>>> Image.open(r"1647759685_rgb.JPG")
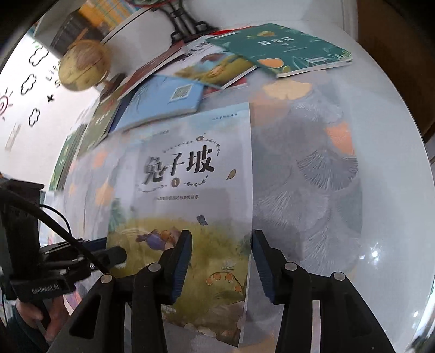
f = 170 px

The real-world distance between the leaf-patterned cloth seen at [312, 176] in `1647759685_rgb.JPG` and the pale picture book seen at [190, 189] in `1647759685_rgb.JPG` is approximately 11 cm.
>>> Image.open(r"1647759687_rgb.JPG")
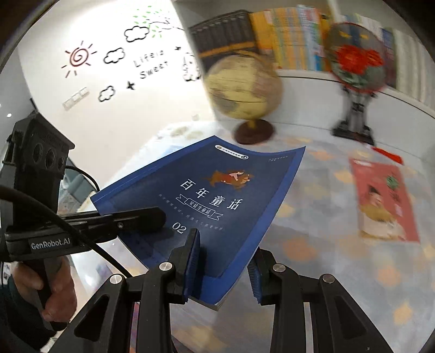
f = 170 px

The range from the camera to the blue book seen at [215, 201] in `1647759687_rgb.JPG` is 15 cm.
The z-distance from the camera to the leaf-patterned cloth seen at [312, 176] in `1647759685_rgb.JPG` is 12 cm.
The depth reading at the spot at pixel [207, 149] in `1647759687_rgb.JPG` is 24 cm.
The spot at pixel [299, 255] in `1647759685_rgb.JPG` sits 11 cm from the camera.
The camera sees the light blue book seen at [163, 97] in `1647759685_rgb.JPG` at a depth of 21 cm.
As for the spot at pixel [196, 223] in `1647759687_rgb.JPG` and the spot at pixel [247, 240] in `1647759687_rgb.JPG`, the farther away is the spot at pixel [196, 223] in `1647759687_rgb.JPG`.
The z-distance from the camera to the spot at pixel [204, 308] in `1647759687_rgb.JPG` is 22 cm.
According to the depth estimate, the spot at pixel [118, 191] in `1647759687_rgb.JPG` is 15 cm from the camera.
